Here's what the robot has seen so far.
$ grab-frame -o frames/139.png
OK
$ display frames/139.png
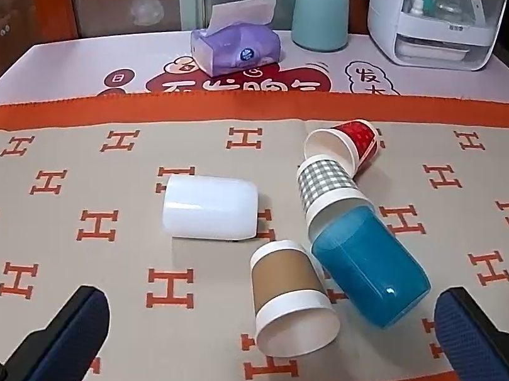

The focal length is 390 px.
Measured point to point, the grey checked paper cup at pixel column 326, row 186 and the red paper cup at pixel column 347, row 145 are 7.1 cm apart.
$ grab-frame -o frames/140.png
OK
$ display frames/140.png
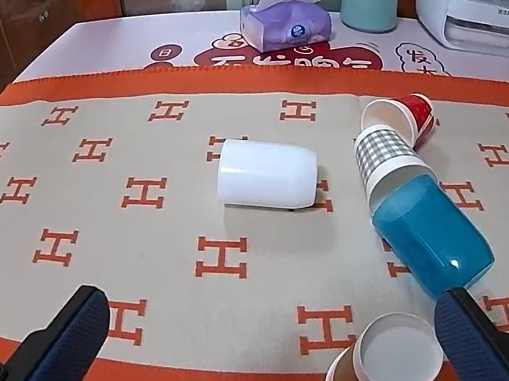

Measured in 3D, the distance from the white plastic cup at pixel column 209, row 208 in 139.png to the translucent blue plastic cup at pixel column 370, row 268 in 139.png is 16.0 cm.
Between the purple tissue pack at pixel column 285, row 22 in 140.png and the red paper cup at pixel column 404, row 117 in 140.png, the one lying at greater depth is the purple tissue pack.
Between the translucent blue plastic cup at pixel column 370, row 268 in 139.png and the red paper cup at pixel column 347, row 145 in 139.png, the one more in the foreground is the translucent blue plastic cup.
